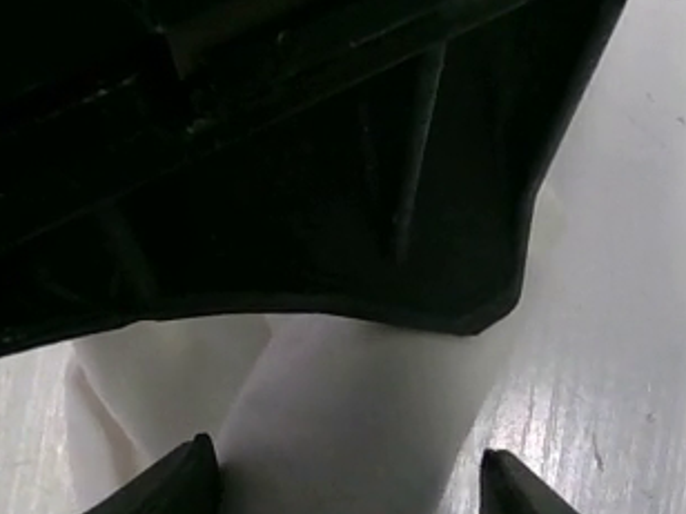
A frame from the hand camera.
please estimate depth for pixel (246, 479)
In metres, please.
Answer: 0.149 metres
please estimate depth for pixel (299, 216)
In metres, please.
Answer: 0.108 metres
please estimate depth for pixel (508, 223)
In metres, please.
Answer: 0.131 metres
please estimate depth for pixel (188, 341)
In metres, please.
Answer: 0.168 metres
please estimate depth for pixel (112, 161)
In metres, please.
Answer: 0.075 metres
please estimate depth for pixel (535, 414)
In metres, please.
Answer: 0.181 metres
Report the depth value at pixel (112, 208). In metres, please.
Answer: 0.086 metres
